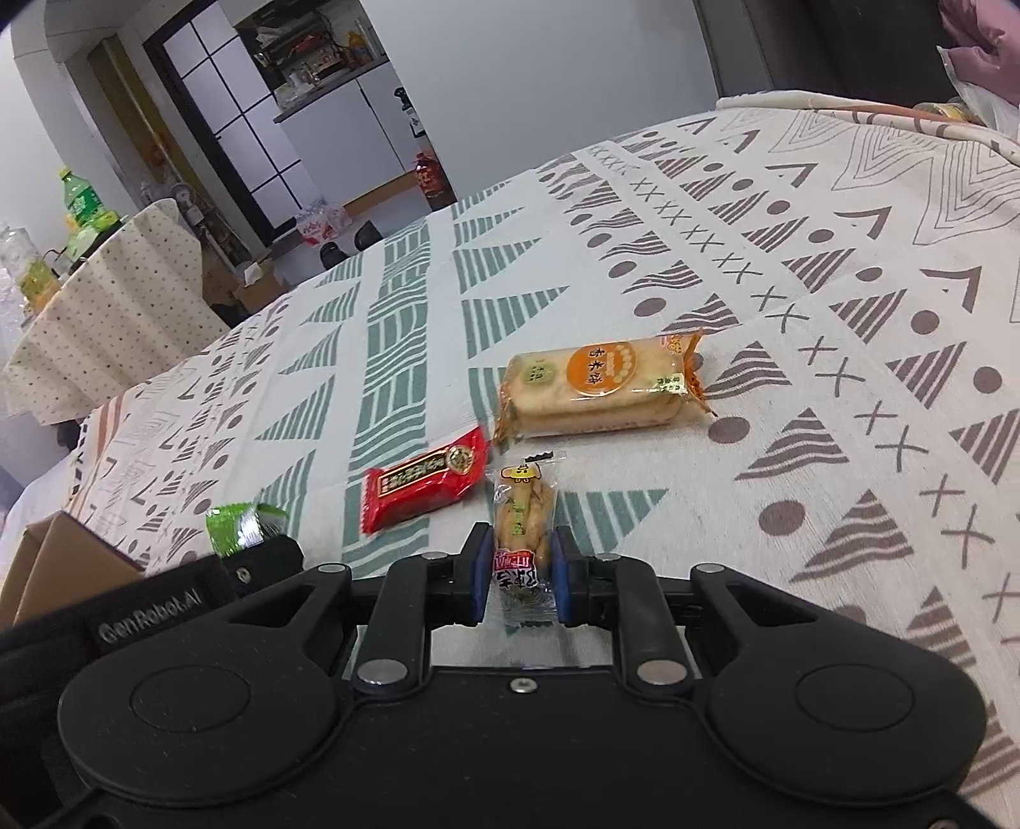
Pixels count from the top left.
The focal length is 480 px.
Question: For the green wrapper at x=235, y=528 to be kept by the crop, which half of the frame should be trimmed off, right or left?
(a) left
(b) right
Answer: b

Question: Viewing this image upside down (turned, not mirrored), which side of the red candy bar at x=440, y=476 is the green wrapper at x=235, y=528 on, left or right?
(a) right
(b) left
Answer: a

